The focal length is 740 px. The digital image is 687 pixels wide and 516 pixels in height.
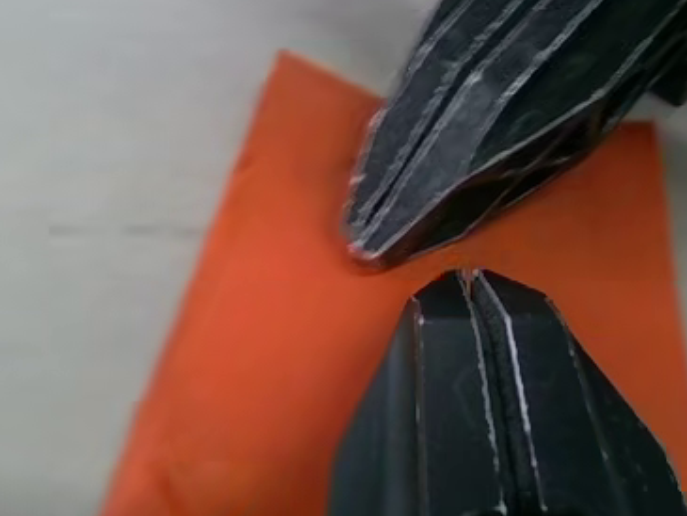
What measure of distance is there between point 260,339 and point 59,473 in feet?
0.093

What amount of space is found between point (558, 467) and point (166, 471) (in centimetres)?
4.8

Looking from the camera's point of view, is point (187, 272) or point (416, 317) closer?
point (416, 317)

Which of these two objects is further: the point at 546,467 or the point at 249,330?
the point at 249,330

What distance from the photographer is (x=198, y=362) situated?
98mm

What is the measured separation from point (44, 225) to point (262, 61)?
50 mm

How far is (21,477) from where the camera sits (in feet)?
0.295

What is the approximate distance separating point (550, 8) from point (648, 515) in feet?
0.237

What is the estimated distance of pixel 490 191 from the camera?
0.106 meters

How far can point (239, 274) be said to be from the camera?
0.108m

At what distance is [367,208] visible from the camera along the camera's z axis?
10.8 cm

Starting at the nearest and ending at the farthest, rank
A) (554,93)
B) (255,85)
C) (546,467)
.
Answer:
(546,467), (554,93), (255,85)

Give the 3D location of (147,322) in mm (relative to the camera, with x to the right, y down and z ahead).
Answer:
(-26, 9, 101)

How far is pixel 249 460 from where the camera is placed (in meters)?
0.088

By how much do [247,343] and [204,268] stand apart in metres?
0.015

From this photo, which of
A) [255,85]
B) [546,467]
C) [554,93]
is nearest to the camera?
[546,467]

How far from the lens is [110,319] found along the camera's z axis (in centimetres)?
10.1

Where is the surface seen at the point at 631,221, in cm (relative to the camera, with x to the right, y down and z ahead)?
(4.8, -0.6, 12.2)

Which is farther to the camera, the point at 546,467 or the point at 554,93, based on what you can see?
the point at 554,93

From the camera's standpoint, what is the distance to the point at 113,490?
0.088 m

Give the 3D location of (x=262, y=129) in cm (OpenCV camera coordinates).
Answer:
(-1.3, -2.2, 12.5)

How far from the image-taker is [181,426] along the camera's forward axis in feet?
0.300

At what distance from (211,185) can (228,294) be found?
0.066 feet
